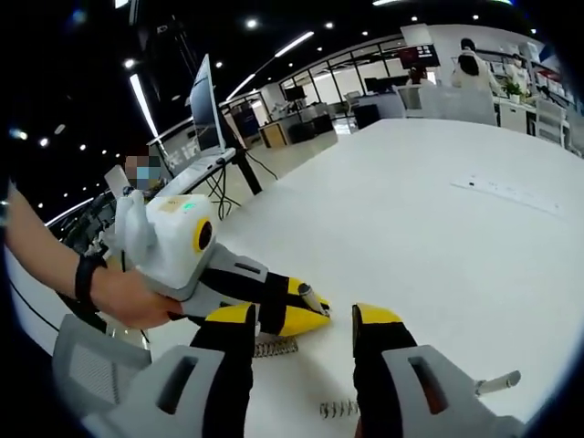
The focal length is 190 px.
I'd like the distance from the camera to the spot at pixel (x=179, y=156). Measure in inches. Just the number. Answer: 187.3
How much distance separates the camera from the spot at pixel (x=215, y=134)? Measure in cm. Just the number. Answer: 36.2
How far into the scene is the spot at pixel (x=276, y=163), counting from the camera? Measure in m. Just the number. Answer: 3.661
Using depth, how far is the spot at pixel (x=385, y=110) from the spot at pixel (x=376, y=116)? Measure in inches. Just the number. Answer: 10.1
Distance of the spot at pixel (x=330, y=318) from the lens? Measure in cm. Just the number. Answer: 17.9
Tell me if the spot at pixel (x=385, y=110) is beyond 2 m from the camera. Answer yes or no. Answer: Yes
